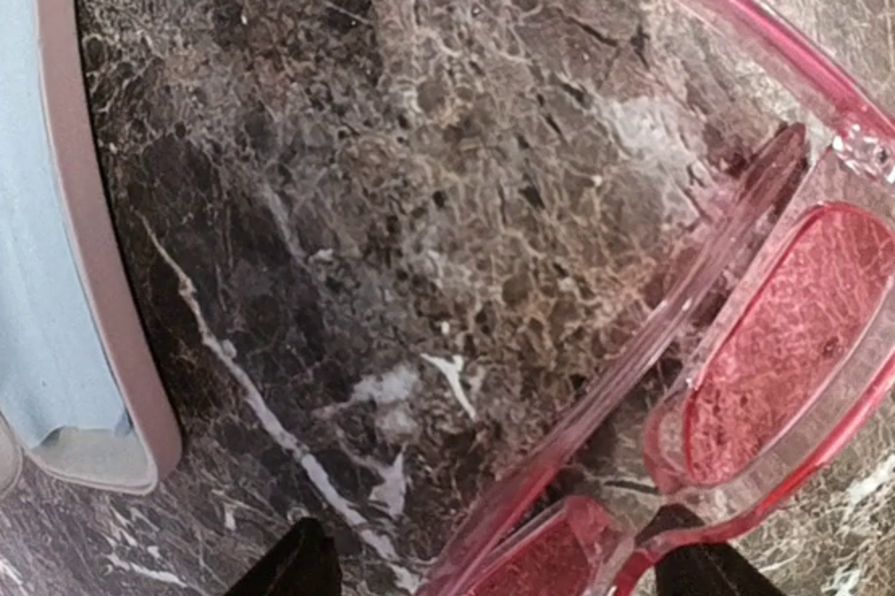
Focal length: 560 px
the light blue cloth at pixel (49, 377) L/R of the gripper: left
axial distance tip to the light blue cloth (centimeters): 3.5
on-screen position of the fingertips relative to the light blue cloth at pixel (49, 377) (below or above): below
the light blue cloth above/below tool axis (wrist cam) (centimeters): up: 0.3
